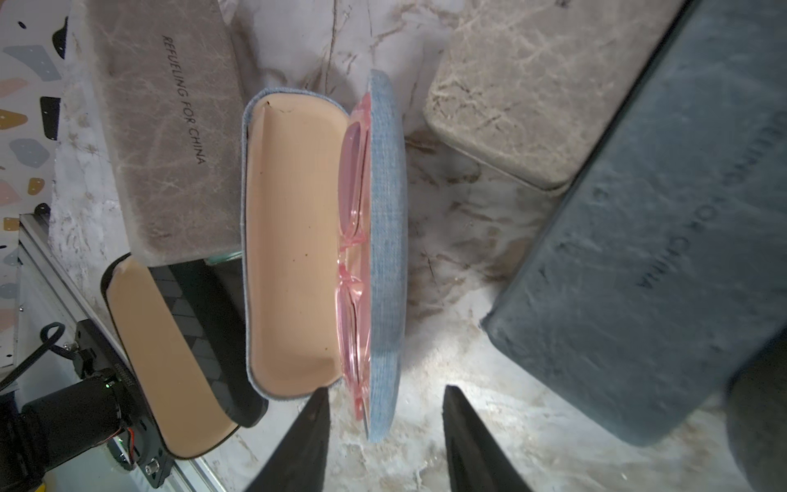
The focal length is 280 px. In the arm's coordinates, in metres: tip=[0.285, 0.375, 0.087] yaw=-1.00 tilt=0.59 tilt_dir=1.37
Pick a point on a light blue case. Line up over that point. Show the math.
Light blue case: pixel (386, 146)
Where the gripper would land: (442, 334)
Error right in the picture ≈ -0.008 m
Error up in the picture ≈ 0.085 m
Picture right, in the arm's axes = (cos(yaw), sin(yaw)) = (cos(-1.00), sin(-1.00)) = (0.540, -0.841)
Picture up, in the arm's axes = (-sin(yaw), cos(yaw)) = (0.841, 0.540)
Move = error right · picture right + error up · picture up = -0.008 · (0.540, -0.841) + 0.085 · (0.841, 0.540) = (0.067, 0.053) m
New position = tip + move = (0.285, 0.375) + (0.067, 0.053) = (0.352, 0.428) m
Distance to move = √(0.067² + 0.053²) = 0.085 m
Lined up before moving (within 0.02 m)? 0.085 ≥ 0.02, so no
